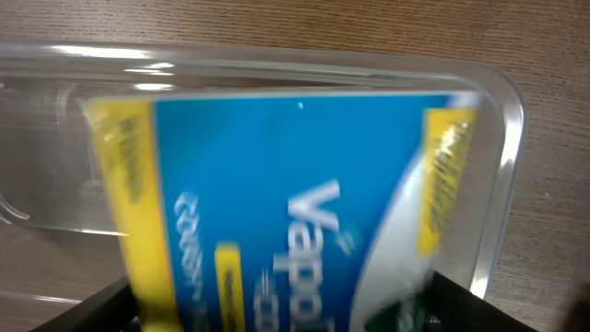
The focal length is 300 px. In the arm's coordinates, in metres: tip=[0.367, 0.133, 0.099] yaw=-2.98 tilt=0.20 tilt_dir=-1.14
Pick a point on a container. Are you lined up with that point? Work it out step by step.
Container: at (60, 256)
Spot straight below the gripper: (291, 274)
Error right in the picture ≈ -0.189 m
Error up in the picture ≈ -0.071 m, after correcting for the viewing angle (in raw pixels, the point is above the landing spot)
Picture right, in the arm's axes = (cos(yaw), sin(yaw)) = (cos(-2.98), sin(-2.98)) = (-0.987, -0.161)
Picture up, in the arm's axes = (-sin(yaw), cos(yaw)) = (0.161, -0.987)
Move = error right * picture right + error up * picture up = -0.189 * (-0.987, -0.161) + (-0.071) * (0.161, -0.987) = (0.175, 0.101) m
Goal = tip + move = (0.367, 0.133) + (0.175, 0.101) = (0.542, 0.234) m
Distance to move = sqrt(0.175^2 + 0.101^2) = 0.202 m
Lined up (within 0.02 m)? 0.202 >= 0.02, so no
